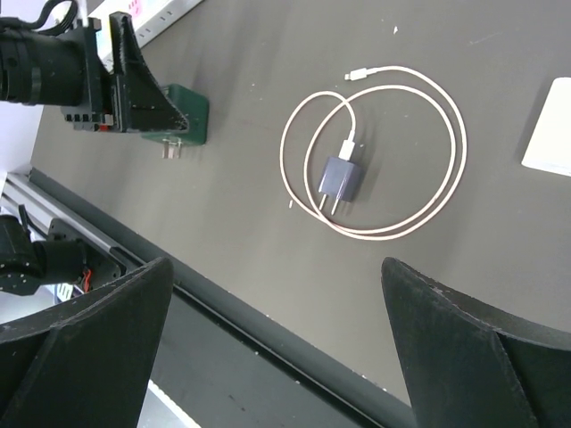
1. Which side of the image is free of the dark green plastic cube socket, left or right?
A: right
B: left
A
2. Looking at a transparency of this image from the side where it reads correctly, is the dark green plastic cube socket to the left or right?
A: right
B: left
B
